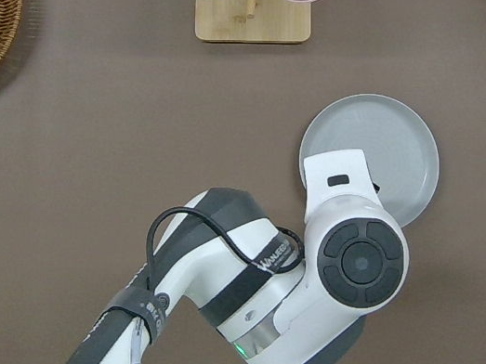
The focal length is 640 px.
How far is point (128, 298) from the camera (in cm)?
47.5
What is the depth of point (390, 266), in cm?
49.8
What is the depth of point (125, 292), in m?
0.487
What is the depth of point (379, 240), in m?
0.501
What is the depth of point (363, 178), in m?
0.648
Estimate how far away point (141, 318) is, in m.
0.469
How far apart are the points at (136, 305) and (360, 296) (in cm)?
16.8
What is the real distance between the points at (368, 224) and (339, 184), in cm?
14.2
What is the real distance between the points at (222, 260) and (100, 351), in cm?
12.3
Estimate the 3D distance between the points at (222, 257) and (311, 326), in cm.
9.0
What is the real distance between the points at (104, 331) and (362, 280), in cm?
19.3
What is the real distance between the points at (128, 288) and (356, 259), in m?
0.175
